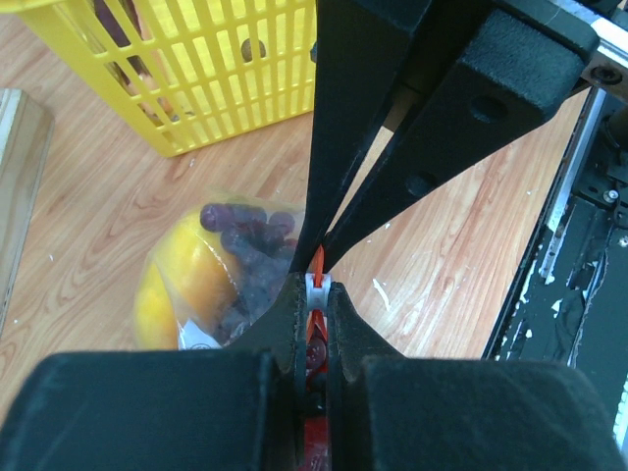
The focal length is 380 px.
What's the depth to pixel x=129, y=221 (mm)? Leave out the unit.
383
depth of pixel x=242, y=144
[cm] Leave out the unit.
41.6
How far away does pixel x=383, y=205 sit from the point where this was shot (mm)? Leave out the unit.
117
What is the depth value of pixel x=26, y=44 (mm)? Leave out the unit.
444
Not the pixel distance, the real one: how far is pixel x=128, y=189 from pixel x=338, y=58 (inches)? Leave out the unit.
14.5
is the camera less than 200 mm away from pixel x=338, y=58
Yes.
